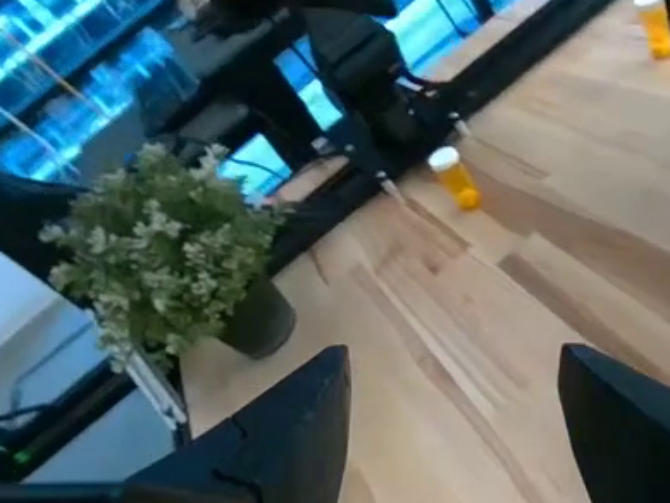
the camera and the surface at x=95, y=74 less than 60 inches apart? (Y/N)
N
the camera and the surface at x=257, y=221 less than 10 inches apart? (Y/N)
N
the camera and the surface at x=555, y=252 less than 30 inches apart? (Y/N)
Y
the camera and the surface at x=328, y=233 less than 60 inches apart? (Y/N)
Y
